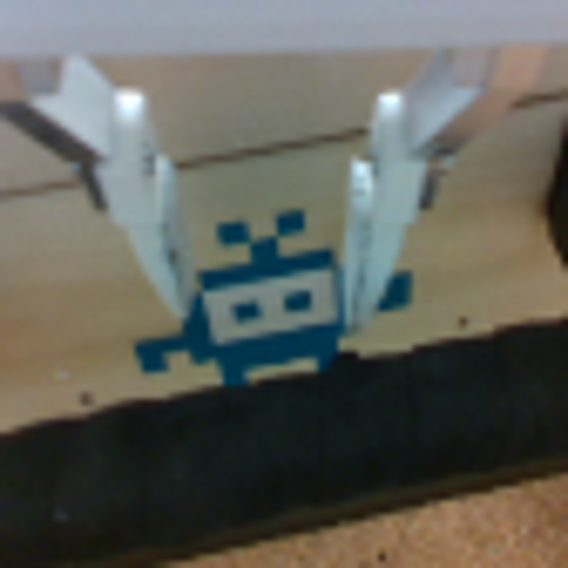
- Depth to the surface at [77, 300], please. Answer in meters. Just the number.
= 0.193
